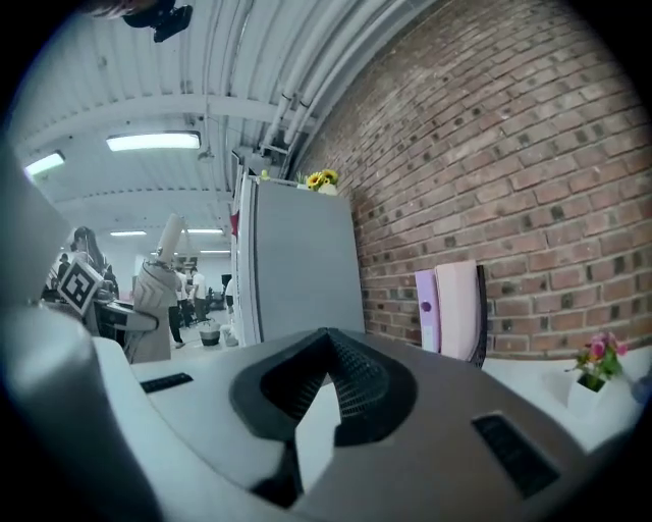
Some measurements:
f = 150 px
Which one's nearer, the point at x=278, y=175 or the point at x=310, y=296?
Options: the point at x=310, y=296 | the point at x=278, y=175
the point at x=310, y=296
Give me the direct distance from the point at x=307, y=292 to the point at x=310, y=296. I need it in cm.
2 cm
Depth of the point at x=394, y=226 from the viewer?
Options: 68 cm | 115 cm
68 cm
What is the distance between the camera and the point at x=273, y=253?
Options: 29 cm | 7 cm | 15 cm | 57 cm
57 cm
From where this photo was taken, how far away is the point at x=245, y=151?
Options: 579 cm | 311 cm | 167 cm | 90 cm
167 cm
What distance separates the point at x=307, y=292 from the camera?
Options: 62 cm | 101 cm | 38 cm | 164 cm
62 cm
Please report the distance between the lens and the point at x=393, y=322.
Options: 152 cm | 67 cm | 227 cm | 101 cm
67 cm
